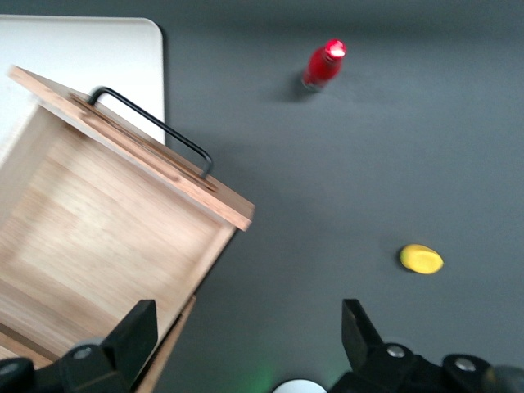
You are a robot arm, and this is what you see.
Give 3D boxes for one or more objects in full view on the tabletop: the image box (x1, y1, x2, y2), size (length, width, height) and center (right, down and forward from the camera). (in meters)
1. red bottle: [302, 39, 346, 91], [0.044, 0.041, 0.187], [0.095, -0.212, 0.531] m

